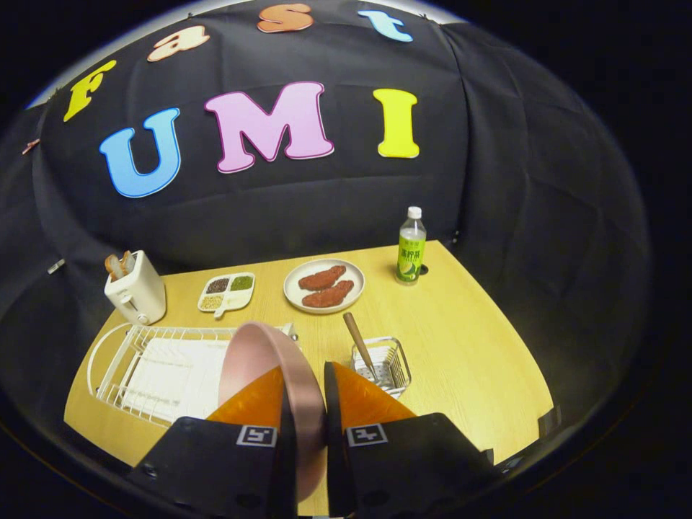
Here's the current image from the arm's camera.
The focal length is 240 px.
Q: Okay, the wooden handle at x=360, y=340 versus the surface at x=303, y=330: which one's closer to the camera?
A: the wooden handle at x=360, y=340
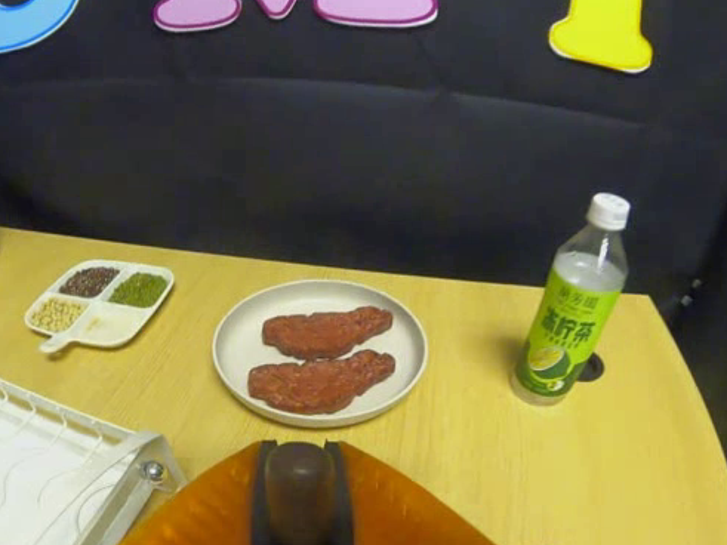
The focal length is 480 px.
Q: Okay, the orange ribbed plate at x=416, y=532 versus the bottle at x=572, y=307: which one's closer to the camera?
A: the orange ribbed plate
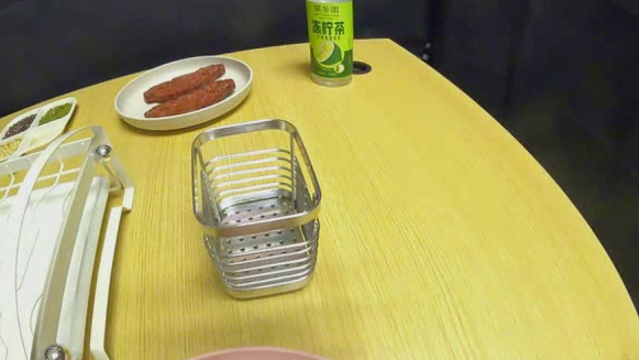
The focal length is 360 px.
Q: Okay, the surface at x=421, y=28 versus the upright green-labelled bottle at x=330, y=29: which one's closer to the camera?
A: the upright green-labelled bottle at x=330, y=29
